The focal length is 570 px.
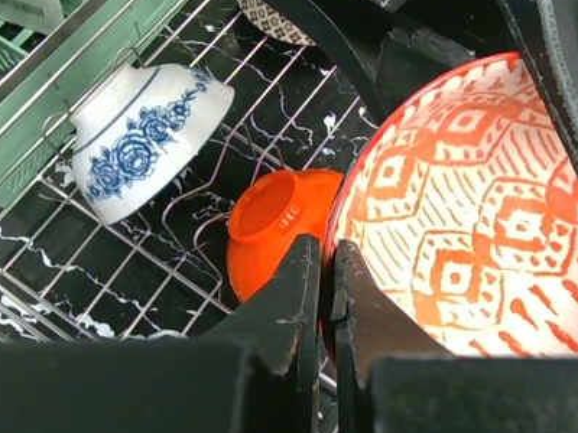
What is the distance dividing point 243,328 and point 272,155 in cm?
36.9

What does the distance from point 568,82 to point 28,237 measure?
389 millimetres

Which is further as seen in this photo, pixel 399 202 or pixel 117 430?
pixel 399 202

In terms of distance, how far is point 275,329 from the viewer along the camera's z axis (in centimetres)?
8.8

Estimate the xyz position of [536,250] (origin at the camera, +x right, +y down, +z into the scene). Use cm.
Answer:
(7.8, 1.1, 17.1)

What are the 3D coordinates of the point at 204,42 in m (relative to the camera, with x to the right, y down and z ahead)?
(-0.071, -0.147, 0.474)

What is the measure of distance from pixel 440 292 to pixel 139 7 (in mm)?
345

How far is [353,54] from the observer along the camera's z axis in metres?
0.199

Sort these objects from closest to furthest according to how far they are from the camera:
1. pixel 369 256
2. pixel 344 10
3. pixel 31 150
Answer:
pixel 369 256 → pixel 344 10 → pixel 31 150

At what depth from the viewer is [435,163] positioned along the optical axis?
0.162m

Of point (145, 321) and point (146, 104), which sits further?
point (145, 321)

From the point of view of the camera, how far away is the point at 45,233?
1.385ft

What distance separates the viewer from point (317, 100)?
18.42 inches

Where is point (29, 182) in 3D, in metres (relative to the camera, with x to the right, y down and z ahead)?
(-0.189, -0.025, 0.427)

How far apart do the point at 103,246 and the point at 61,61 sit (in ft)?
0.435

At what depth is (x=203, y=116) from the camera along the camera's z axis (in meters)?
0.323

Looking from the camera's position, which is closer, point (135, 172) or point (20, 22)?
point (135, 172)

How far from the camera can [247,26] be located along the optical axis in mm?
481

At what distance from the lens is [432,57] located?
0.677ft

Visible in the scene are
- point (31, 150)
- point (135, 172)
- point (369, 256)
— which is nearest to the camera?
point (369, 256)

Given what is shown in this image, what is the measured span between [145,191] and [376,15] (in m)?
0.168

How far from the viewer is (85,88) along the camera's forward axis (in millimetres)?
420

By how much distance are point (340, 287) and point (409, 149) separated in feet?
0.194
